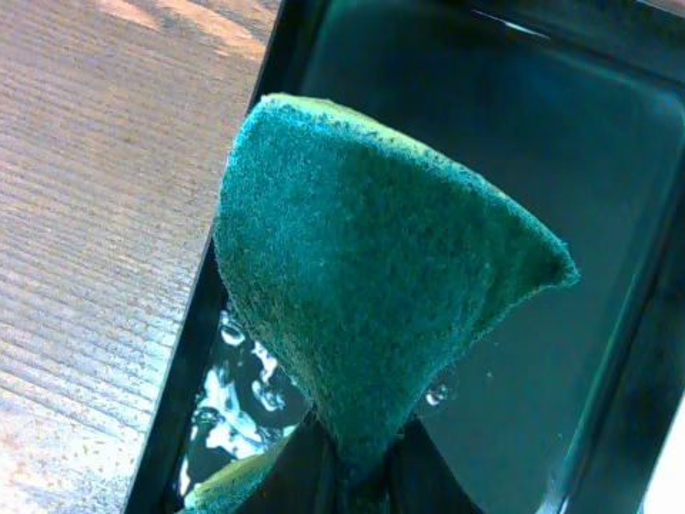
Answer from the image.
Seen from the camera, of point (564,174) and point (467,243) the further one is point (564,174).
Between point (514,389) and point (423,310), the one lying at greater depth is point (514,389).
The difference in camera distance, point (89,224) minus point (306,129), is 5 inches.
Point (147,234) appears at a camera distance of 8 inches.
